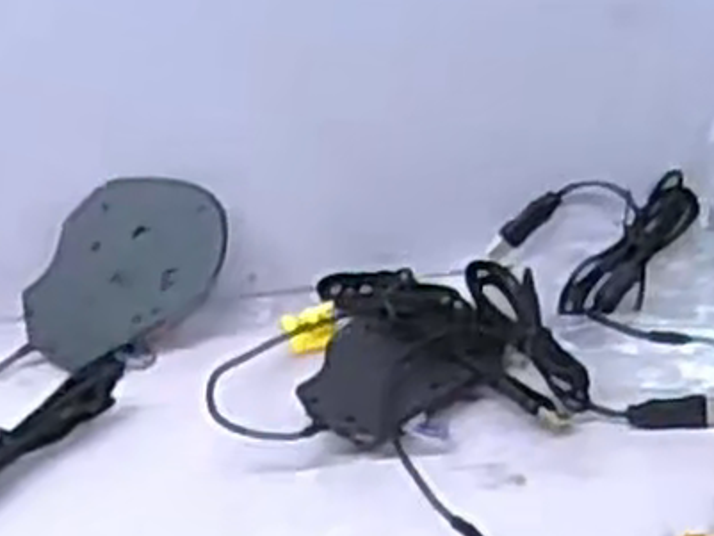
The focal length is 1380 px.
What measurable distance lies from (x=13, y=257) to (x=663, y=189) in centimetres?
34.4

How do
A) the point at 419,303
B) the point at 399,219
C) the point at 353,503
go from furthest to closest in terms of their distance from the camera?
the point at 399,219 > the point at 419,303 > the point at 353,503

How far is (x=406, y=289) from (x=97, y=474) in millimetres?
169

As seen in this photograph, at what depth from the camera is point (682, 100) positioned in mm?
680

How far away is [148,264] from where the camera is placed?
0.69m

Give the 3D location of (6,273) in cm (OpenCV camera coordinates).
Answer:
(-18.5, 0.3, 75.1)

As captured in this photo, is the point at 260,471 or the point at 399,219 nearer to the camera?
the point at 260,471

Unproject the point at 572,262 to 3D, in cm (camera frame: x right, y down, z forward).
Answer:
(10.7, -0.3, 68.2)

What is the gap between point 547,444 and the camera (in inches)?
23.47

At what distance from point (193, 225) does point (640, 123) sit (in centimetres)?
22.9

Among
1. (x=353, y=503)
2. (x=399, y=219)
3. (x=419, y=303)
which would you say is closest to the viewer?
(x=353, y=503)

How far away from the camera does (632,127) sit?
0.70 meters

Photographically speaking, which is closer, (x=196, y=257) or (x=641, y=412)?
(x=641, y=412)

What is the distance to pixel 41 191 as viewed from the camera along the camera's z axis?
0.76 metres

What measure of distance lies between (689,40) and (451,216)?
0.15 meters

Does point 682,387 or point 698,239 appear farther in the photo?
point 698,239

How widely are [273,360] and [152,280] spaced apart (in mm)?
75

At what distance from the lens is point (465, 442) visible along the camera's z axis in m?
0.60

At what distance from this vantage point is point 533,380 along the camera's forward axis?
61.4 centimetres

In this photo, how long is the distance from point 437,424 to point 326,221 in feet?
0.57

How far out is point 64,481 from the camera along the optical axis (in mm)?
613

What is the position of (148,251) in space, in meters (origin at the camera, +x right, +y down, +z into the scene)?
(-0.101, -0.008, 0.689)

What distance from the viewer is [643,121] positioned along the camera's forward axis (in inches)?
27.29
